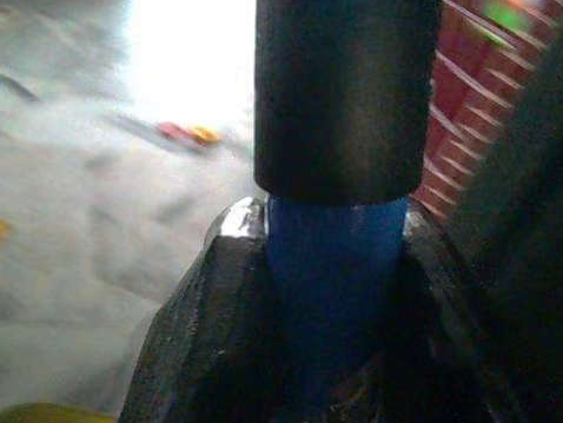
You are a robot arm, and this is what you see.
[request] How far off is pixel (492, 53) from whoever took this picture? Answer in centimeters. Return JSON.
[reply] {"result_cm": 43.2}
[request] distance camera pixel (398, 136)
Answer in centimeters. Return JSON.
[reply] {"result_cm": 6.1}
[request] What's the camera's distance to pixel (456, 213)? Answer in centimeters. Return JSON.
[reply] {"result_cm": 54.3}
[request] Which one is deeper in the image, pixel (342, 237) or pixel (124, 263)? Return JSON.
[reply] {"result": "pixel (124, 263)"}
